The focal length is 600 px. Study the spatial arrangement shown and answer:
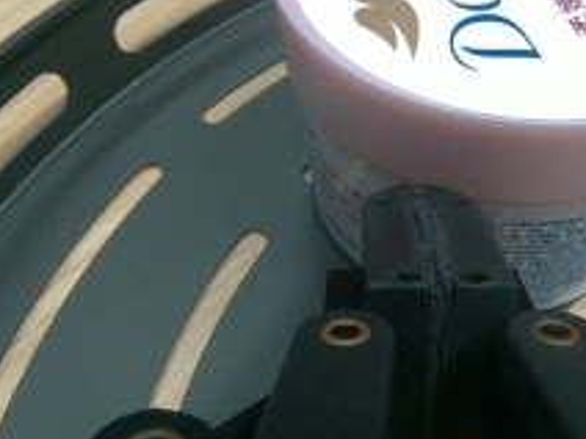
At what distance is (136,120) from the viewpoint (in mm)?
193

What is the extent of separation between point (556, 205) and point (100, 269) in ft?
0.388

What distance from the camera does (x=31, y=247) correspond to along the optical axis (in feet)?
0.562

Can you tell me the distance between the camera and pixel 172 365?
149 millimetres

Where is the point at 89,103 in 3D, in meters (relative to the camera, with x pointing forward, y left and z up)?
(0.190, 0.061, 0.035)

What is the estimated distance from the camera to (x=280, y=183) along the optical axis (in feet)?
0.572

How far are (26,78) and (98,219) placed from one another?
4.2 centimetres

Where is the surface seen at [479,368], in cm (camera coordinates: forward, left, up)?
(7.5, -2.4, -1.9)

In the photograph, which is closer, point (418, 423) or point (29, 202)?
point (418, 423)

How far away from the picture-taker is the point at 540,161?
3.73 inches

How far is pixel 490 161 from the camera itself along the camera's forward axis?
0.290 feet

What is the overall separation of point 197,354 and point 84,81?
3.58 inches

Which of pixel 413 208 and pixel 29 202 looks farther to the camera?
pixel 29 202

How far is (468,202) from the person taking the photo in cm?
9.3

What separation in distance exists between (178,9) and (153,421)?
191mm

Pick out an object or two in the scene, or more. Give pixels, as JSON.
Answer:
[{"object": "pink tub", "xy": [526, 28]}]

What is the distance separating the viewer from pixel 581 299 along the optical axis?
5.65 inches
